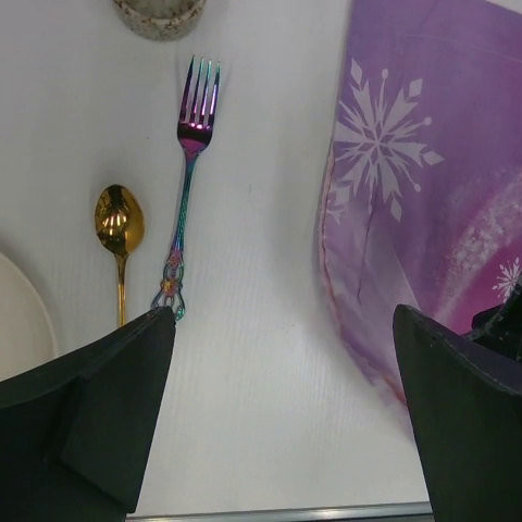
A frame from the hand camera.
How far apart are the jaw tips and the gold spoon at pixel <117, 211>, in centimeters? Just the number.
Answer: 19.4
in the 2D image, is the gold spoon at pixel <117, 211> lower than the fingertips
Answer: no
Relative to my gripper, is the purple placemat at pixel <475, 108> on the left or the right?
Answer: right
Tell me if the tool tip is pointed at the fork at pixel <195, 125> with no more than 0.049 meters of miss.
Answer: no
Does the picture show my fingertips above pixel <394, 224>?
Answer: no
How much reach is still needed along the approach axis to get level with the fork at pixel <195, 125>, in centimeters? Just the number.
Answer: 20.4
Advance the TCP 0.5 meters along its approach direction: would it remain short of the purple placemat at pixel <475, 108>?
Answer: no
